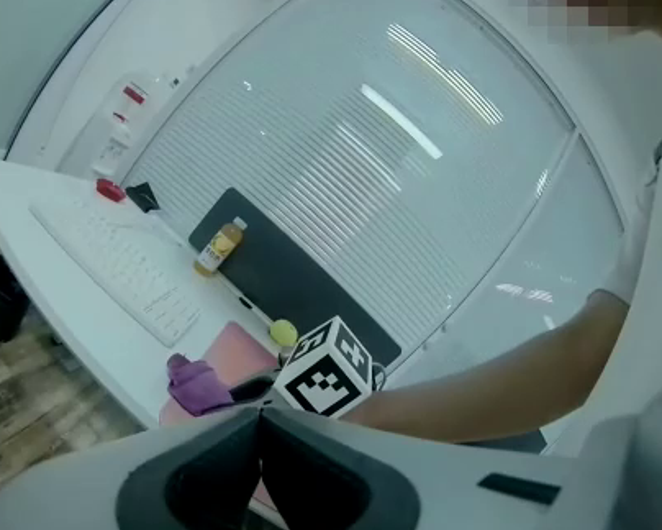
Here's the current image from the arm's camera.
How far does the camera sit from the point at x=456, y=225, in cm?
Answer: 88.3 cm
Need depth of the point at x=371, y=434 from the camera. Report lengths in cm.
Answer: 8.1 cm
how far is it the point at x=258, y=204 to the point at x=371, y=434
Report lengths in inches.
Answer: 31.0 in
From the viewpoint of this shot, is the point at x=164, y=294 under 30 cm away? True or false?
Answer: false
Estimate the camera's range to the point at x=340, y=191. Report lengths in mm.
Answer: 819 mm
